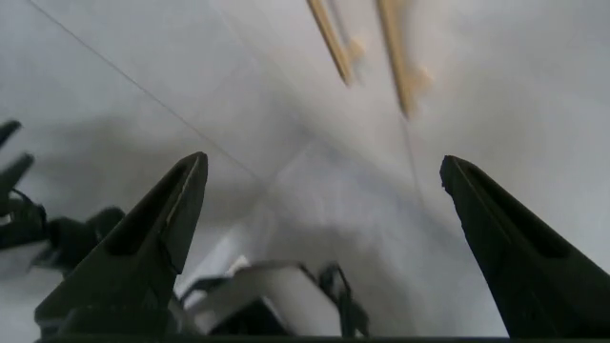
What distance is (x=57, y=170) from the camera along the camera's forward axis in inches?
25.40

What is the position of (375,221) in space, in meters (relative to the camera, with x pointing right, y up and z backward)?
(0.194, -0.139, -0.852)

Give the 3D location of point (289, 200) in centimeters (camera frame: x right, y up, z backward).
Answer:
(-4.8, -9.7, -101.9)

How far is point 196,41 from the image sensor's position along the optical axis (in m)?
0.666

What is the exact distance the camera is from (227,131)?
2.745 feet

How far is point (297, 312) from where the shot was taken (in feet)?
2.218

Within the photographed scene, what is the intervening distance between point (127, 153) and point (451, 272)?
2.627 ft

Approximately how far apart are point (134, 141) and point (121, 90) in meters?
0.121

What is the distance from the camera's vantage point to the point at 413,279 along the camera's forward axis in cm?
76.1

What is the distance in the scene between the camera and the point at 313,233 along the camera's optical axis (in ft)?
3.079

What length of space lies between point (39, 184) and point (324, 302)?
64.2 cm

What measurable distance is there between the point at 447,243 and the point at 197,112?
0.685m

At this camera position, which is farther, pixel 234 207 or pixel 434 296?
pixel 234 207

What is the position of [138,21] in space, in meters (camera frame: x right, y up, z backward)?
(-0.313, 0.283, -0.585)

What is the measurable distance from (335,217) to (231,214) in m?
0.352

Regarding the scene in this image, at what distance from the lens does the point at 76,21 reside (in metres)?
0.534

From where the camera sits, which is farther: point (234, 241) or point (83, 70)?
point (234, 241)

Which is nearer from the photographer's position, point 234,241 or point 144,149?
point 144,149

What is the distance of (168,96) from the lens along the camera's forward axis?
696 mm

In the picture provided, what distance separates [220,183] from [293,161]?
0.254 m

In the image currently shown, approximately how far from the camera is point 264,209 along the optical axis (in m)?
1.062
